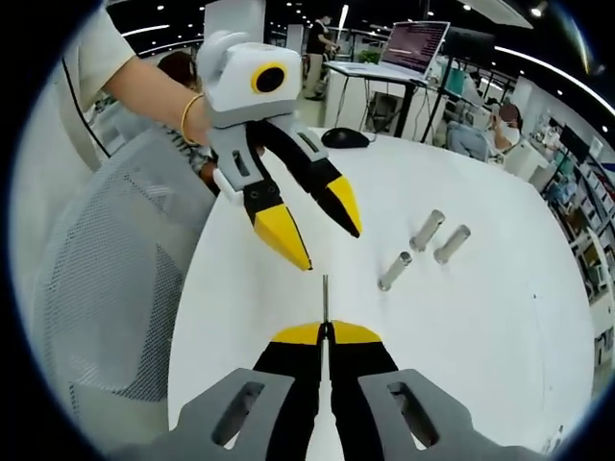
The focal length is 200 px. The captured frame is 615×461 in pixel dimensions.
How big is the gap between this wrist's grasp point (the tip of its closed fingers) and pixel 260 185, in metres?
0.104

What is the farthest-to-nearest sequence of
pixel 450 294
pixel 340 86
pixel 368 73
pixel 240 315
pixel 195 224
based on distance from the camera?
pixel 340 86 → pixel 368 73 → pixel 195 224 → pixel 450 294 → pixel 240 315

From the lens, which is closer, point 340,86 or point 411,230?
point 411,230

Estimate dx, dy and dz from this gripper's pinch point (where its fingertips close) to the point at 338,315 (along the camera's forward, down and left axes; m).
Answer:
(0.075, 0.025, -0.017)

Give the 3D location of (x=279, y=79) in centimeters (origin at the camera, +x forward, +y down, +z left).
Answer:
(11.6, -11.4, 2.9)

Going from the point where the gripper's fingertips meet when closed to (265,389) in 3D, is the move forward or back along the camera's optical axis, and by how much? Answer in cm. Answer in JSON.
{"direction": "back", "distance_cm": 7.8}

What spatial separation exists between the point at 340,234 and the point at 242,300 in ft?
0.487

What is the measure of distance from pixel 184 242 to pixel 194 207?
0.057 meters

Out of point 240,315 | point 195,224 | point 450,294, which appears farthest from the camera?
point 195,224

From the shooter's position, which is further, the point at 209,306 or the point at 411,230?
the point at 411,230

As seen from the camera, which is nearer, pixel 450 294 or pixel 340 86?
pixel 450 294

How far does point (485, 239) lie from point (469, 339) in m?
0.203

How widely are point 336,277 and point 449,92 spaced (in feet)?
6.110

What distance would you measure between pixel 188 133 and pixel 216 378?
25.8 cm

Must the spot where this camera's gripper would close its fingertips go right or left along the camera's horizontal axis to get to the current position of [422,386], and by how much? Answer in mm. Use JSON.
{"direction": "right", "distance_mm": 28}

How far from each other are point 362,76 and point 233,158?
0.472m

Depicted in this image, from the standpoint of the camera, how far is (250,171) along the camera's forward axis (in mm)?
134

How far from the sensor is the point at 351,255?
0.817 ft

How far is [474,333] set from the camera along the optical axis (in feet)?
0.596

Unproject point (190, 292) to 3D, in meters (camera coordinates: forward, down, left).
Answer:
(0.198, 0.070, 0.151)

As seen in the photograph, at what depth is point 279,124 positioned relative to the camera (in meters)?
0.156

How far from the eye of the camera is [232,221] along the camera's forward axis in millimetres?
270

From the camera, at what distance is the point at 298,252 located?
129 mm

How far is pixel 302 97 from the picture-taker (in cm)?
305.3

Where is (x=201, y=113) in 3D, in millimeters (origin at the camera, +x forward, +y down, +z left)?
(149, -118, 116)

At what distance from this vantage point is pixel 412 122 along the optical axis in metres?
1.665

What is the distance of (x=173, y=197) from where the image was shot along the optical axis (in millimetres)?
225
